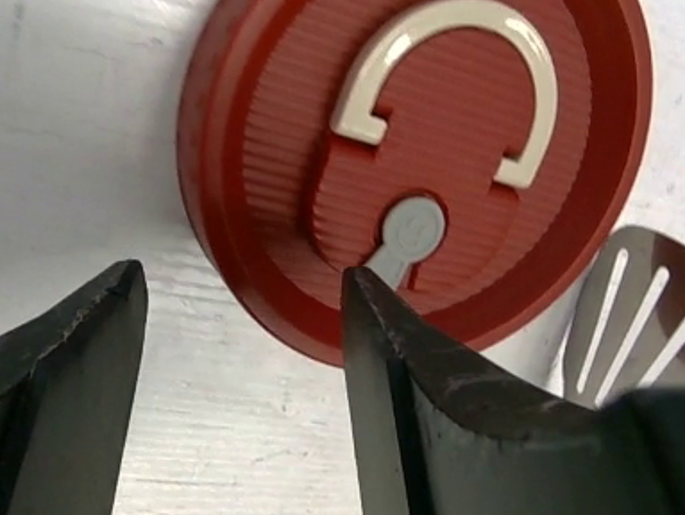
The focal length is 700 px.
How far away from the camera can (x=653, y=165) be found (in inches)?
8.40

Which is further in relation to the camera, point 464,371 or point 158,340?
point 158,340

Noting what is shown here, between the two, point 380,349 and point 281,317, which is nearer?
point 380,349

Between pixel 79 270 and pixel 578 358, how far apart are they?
151mm

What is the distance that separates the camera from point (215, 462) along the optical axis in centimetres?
19.6

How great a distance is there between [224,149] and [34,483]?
0.078m

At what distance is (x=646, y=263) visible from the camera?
0.204 metres

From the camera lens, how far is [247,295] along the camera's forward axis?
0.159 m

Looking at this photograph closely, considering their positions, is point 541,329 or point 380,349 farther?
point 541,329

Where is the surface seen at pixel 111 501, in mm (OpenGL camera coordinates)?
(-40, -42, -121)

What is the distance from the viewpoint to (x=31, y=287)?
155 mm

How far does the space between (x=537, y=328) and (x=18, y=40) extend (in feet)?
0.544

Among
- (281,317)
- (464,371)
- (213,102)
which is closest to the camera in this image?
(464,371)

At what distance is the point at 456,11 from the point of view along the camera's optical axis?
0.149 meters

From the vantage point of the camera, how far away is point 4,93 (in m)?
0.136

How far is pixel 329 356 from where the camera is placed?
176 millimetres

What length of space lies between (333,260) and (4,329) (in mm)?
78

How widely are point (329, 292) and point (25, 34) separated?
91mm

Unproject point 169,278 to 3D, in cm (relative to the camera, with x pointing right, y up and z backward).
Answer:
(-4.2, -0.5, -16.8)

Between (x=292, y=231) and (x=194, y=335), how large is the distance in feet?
0.129

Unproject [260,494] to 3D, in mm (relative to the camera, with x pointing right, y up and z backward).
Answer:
(-24, -68, -207)

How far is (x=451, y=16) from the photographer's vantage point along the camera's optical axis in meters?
0.149

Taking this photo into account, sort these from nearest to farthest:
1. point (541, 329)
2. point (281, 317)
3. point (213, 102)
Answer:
point (213, 102) → point (281, 317) → point (541, 329)
